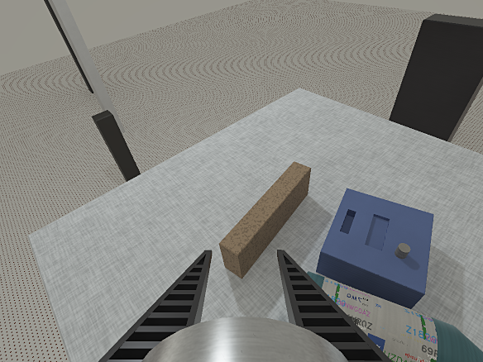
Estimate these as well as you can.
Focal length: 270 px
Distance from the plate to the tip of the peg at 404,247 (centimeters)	1.1 centimetres
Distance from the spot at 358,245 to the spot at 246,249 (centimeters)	10.9 centimetres
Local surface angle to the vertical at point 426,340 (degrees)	90°
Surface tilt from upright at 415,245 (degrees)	90°
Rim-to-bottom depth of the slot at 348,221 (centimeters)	1.0 centimetres
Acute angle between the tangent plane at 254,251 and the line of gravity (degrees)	0°
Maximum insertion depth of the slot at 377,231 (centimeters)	0.4 centimetres
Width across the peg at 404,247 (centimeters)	1.0 centimetres
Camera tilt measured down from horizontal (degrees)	44°
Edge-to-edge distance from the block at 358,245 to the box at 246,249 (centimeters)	4.8 centimetres
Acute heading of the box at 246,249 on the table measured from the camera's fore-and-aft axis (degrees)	42°
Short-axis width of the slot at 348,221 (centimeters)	0.9 centimetres
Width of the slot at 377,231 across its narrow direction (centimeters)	1.6 centimetres
